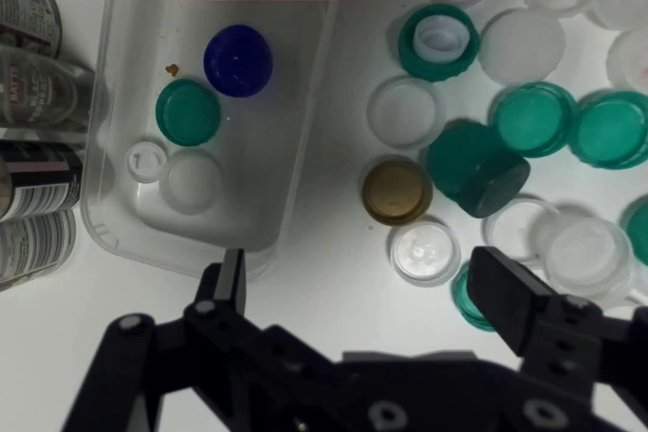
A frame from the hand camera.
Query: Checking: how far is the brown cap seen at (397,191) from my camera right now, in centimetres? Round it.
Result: 24 cm
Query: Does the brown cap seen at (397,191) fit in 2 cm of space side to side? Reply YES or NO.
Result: NO
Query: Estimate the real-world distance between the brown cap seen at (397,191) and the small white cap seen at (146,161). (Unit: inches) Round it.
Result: 6 in
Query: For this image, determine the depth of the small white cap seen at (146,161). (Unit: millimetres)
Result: 264 mm
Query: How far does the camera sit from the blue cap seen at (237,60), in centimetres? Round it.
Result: 24 cm
